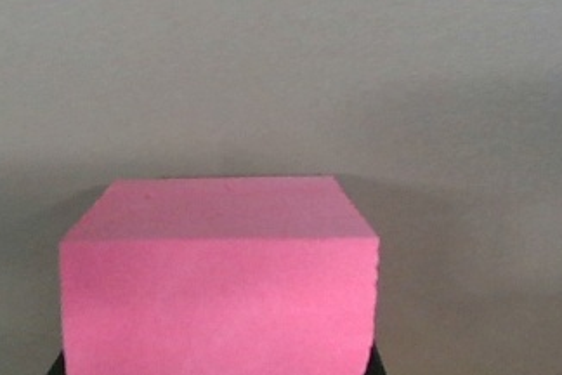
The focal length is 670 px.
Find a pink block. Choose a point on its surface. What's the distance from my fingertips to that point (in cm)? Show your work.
Where the fingertips would meet: pixel (221, 356), depth ≈ 16.4 cm
Pink block: pixel (217, 296), depth ≈ 11.9 cm
Ahead = object depth - fingertip depth = 11.9 - 16.4 = -4.5 cm
Right of the fingertips ≈ 0.2 cm
Down from the fingertips ≈ -2.7 cm
Distance = sqrt(ahead^2 + right^2 + down^2) = sqrt((-4.5)^2 + 0.2^2 + (-2.7)^2) = 5.3 cm
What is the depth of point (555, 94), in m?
0.187
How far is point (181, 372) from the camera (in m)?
0.122
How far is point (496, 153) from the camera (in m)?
0.191
